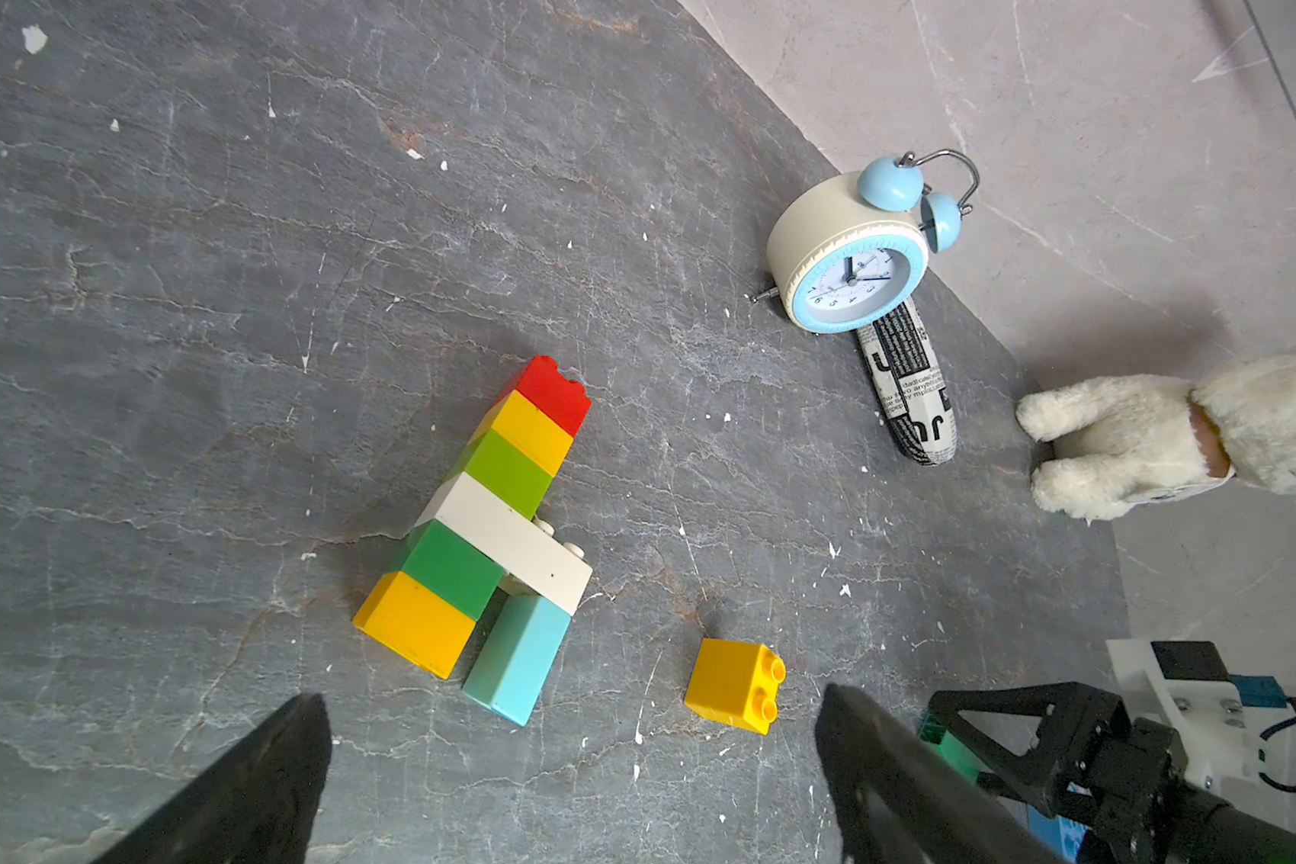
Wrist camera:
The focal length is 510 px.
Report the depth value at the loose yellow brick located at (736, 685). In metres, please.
0.228 m.
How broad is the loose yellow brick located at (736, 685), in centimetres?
3.9 cm.
